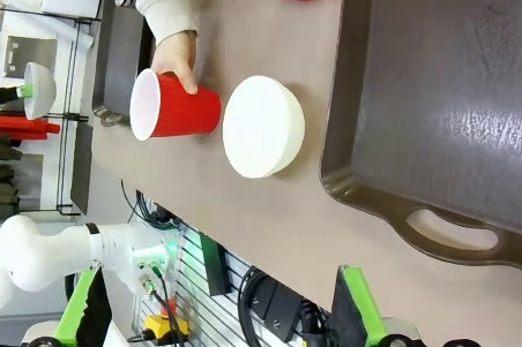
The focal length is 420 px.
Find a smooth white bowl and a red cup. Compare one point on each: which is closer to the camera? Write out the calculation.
Smooth white bowl: at (265, 117), depth ≈ 44.3 cm
Red cup: at (164, 111), depth ≈ 53.2 cm
Comparison: 44.3 < 53.2
Closer: smooth white bowl
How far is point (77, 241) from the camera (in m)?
0.910
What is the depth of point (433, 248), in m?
0.286
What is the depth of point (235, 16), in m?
0.567
